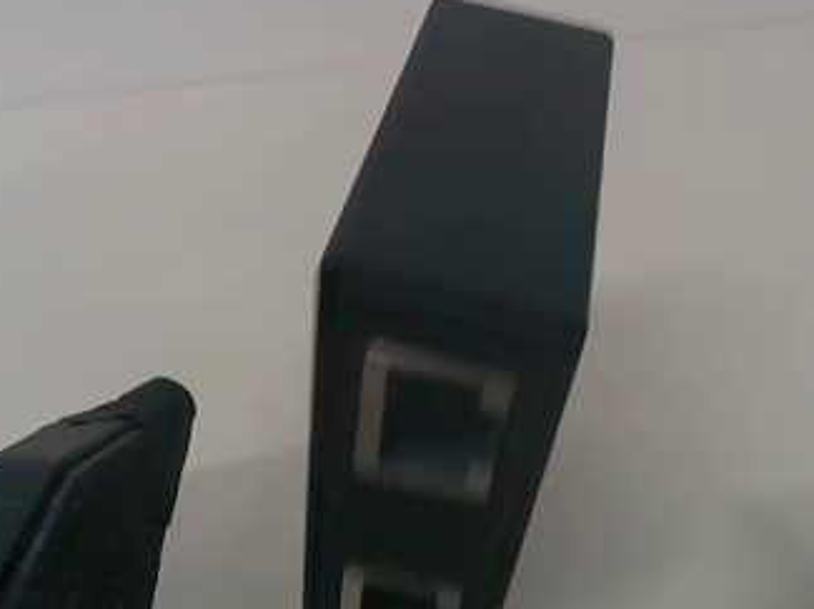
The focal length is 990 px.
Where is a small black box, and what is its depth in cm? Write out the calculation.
Pixel: (464, 344)
Edges: (317, 321), (575, 374)
Apparent span = √((575 − 317)² + (374 − 321)²) = 263 px
Real span ≈ 2.0 cm
Distance from the camera = focal length × real span ÷ apparent span = 990 × 2.0 ÷ 263 = 7.5 cm
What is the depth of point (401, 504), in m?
0.086
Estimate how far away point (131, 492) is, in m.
0.085
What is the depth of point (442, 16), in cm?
11.1
